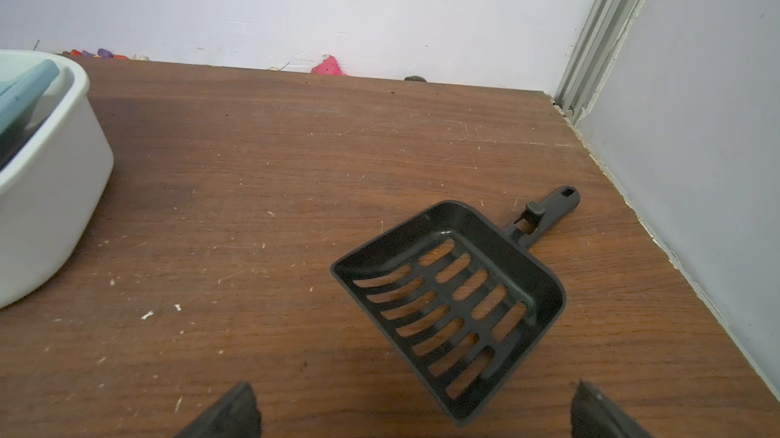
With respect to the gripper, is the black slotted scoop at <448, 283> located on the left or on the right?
right
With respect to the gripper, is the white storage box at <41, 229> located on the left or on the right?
left
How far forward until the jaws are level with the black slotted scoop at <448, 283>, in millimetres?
112
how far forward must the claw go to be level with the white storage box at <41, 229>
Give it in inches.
3.2
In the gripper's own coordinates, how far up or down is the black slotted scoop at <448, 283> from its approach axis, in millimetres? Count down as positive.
43
